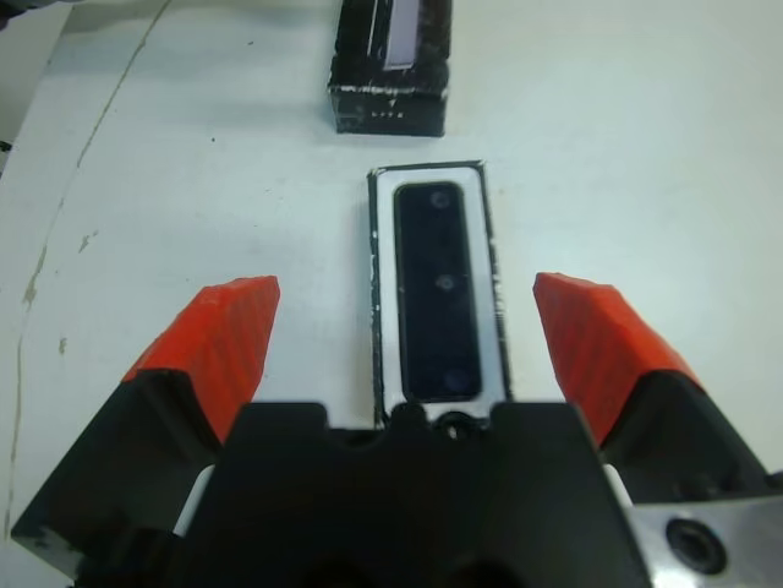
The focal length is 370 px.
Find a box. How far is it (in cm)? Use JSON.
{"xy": [382, 300], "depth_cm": 13.6}
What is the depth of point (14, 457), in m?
0.138
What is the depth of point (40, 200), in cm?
17.1
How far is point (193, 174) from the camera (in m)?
0.174
